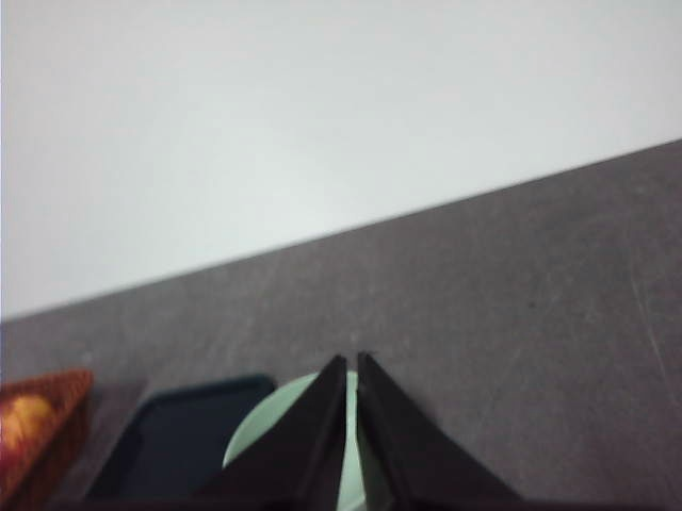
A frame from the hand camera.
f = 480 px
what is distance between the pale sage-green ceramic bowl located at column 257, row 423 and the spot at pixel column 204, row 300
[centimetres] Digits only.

36.6

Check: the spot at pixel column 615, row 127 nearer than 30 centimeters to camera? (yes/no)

No.

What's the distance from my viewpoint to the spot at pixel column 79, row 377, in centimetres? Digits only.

52.4

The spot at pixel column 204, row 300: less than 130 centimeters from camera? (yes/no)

Yes.

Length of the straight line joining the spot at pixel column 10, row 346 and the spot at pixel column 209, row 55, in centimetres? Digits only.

58.2

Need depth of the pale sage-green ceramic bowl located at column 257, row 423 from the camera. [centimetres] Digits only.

39.3

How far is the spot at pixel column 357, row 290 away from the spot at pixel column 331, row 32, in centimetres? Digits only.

34.7

